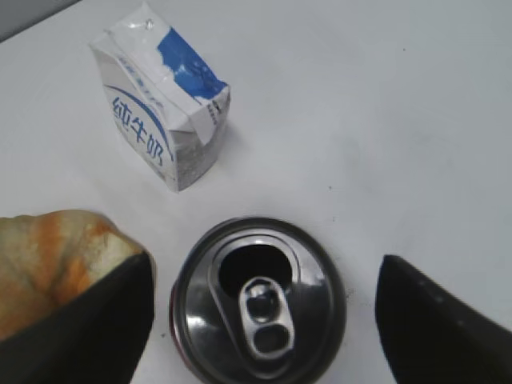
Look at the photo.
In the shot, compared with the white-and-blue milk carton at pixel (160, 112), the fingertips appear lower.
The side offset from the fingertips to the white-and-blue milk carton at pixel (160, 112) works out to 4.9 centimeters to the left.
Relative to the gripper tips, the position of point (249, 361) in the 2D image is lower.
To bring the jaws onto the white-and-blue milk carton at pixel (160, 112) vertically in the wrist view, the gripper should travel 3.8 centimeters up.
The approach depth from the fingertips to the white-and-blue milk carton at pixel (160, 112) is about 8.4 centimeters.
